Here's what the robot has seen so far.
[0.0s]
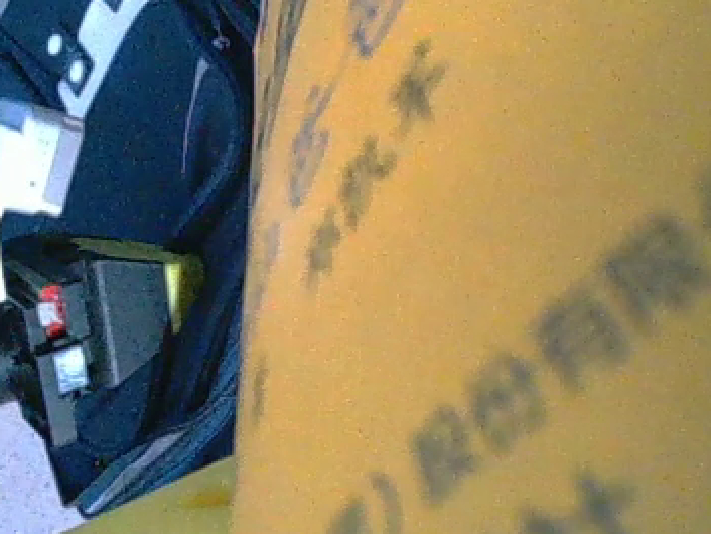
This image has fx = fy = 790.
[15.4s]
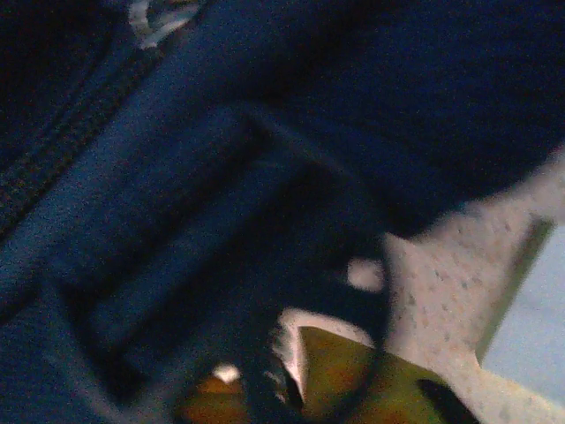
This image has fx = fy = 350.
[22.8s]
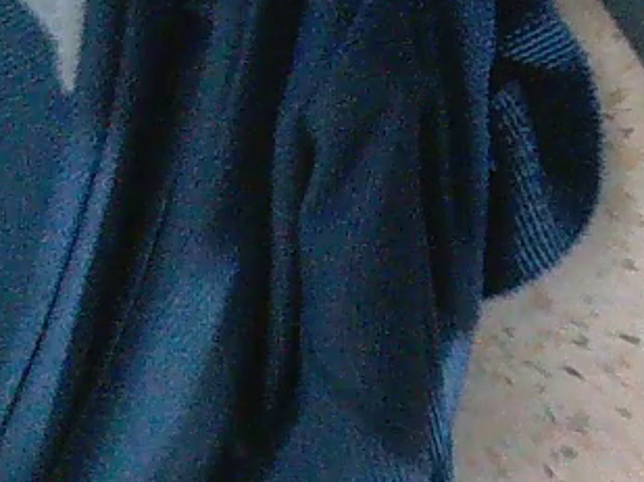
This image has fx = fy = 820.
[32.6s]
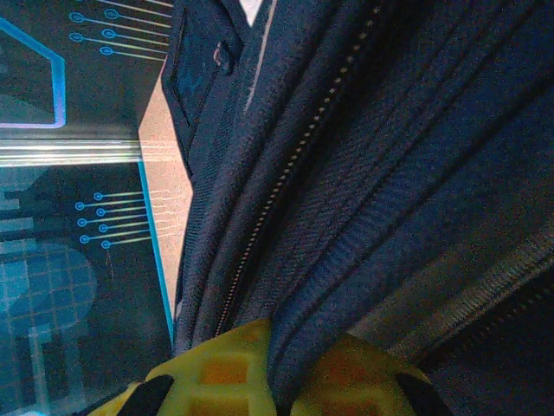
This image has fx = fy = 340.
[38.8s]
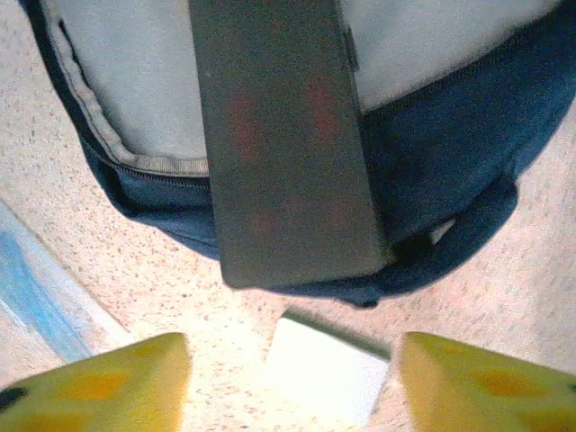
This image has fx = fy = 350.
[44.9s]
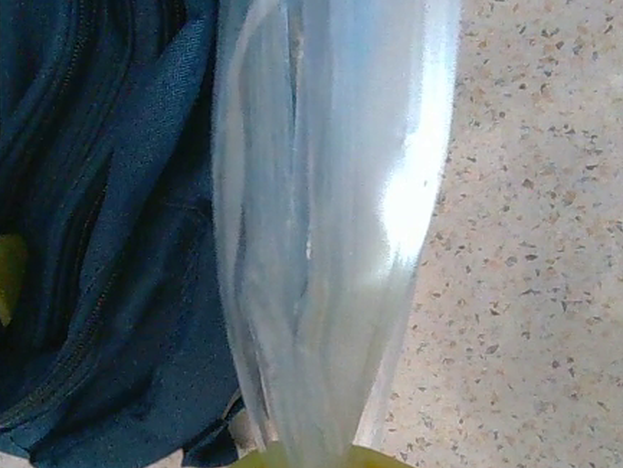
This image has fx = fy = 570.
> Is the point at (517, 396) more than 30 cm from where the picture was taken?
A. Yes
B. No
B. No
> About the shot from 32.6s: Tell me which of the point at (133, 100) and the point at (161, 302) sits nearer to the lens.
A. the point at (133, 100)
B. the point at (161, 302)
A. the point at (133, 100)
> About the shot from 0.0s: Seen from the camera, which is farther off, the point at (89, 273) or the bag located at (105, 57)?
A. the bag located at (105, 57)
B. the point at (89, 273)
A. the bag located at (105, 57)
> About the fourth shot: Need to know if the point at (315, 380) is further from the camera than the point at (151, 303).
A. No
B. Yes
A. No
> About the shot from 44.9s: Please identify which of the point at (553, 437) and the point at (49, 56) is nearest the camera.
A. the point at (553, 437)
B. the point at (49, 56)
A. the point at (553, 437)
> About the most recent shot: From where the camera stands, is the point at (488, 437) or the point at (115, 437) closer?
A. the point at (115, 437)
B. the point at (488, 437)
B. the point at (488, 437)
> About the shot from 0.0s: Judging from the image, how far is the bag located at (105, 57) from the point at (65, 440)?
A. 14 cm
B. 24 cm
B. 24 cm
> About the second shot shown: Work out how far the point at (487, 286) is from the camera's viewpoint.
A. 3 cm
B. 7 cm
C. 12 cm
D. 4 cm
C. 12 cm
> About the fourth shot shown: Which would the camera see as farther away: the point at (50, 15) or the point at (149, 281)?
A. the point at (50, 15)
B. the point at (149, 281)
B. the point at (149, 281)
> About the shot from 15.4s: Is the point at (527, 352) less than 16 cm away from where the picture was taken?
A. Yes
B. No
A. Yes
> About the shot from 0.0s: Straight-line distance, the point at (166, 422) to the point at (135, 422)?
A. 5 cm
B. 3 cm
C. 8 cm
B. 3 cm
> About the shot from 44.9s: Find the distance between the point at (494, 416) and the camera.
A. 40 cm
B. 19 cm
B. 19 cm
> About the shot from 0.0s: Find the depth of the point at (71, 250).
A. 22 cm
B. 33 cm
B. 33 cm
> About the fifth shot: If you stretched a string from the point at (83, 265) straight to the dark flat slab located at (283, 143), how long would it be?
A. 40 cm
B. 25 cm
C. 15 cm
B. 25 cm
